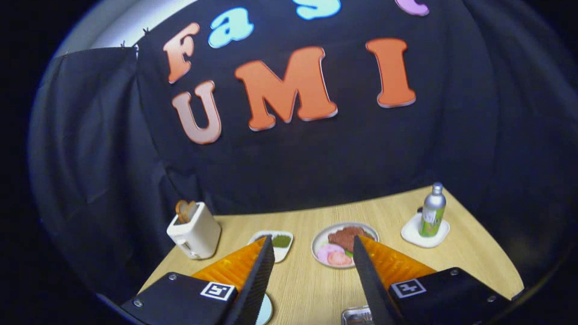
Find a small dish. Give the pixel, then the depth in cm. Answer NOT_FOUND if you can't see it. column 279, row 242, 63.8 centimetres
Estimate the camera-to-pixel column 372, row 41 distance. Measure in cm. Seen from the camera, pixel column 372, row 41 lies at a depth of 51.8 centimetres.
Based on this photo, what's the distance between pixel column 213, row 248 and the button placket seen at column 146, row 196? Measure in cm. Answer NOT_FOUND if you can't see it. NOT_FOUND
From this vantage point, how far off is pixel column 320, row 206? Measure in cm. Relative to the camera, pixel column 320, row 206 sits at a depth of 87.3 centimetres.
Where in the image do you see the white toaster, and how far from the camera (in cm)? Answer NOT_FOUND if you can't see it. column 195, row 231, 59.1 centimetres
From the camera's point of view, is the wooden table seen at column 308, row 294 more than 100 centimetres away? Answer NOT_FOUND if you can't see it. No.
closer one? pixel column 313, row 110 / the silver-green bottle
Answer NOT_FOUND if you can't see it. Between pixel column 313, row 110 and the silver-green bottle, the one more in the foreground is the silver-green bottle.
